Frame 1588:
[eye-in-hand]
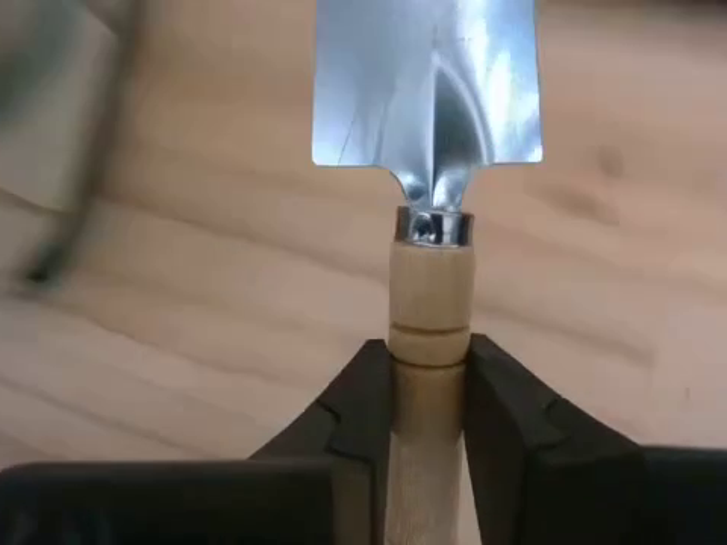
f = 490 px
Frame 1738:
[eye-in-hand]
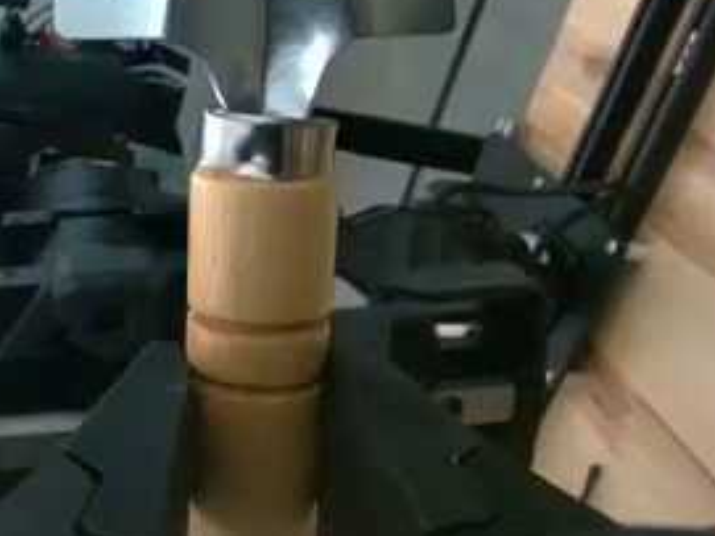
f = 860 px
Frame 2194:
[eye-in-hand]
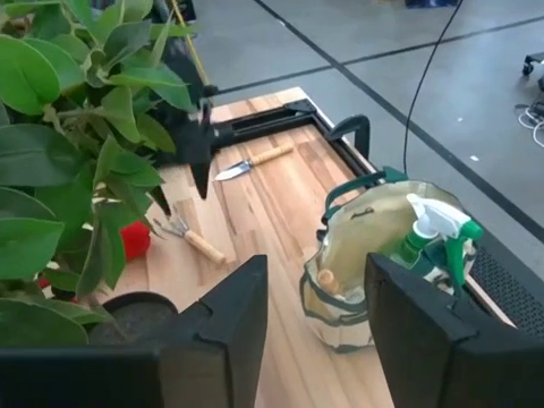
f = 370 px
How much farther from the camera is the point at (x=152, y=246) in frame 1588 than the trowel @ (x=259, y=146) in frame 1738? 13.5 centimeters
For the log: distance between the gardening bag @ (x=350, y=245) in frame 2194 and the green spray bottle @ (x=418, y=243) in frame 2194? 7.7 centimeters
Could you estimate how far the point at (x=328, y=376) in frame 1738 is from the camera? 9.5 centimeters
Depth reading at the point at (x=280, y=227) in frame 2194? 60.3 centimeters
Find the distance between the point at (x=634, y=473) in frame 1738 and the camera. 61.3 centimeters
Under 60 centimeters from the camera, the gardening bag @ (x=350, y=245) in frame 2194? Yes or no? yes
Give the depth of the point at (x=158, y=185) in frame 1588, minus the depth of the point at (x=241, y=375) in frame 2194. 15.9 centimeters
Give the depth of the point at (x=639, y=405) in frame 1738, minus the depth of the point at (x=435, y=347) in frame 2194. 55.0 centimeters
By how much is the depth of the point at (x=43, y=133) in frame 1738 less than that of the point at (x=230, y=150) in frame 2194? 49.2 centimeters
